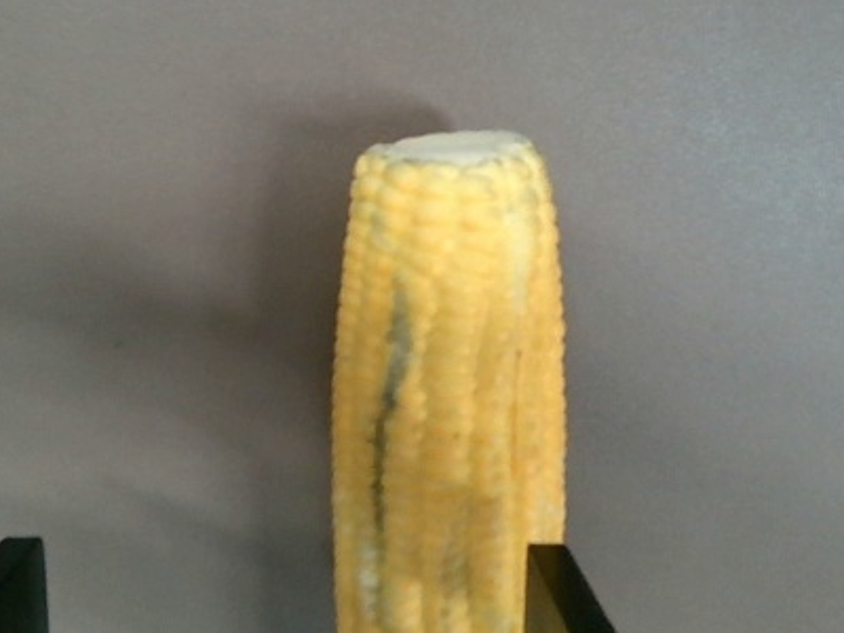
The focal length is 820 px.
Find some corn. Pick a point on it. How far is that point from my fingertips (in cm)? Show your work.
Where the fingertips would meet: pixel (293, 562), depth ~ 16.4 cm
Corn: pixel (448, 366), depth ~ 14.1 cm
Forward = object depth - fingertip depth = 14.1 - 16.4 = -2.3 cm
Right of the fingertips ~ 2.8 cm
Down from the fingertips ~ -4.2 cm
Straight-line distance = sqrt(forward**2 + right**2 + down**2) = sqrt((-2.3)**2 + 2.8**2 + (-4.2)**2) = 5.5 cm
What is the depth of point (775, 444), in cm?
20.7
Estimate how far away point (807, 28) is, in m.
0.174
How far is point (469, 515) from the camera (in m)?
0.148
